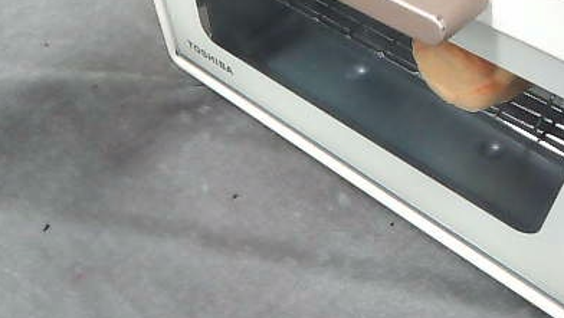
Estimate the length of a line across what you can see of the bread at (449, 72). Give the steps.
True size ≈ 5.1 cm
Edge pixels: (413, 54), (504, 100)
Apparent size = √((504 − 413)² + (100 − 54)²) = 102 px
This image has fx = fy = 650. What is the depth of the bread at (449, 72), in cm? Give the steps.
Distance = focal length × true size / apparent size = 650 × 5.1 / 102 = 32.5 cm
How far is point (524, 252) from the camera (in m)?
0.31
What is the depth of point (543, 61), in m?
0.23
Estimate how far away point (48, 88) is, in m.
0.49
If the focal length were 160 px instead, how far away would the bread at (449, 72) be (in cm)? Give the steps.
Distance = focal length × true size / apparent size = 160 × 5.1 / 102 = 8.0 cm
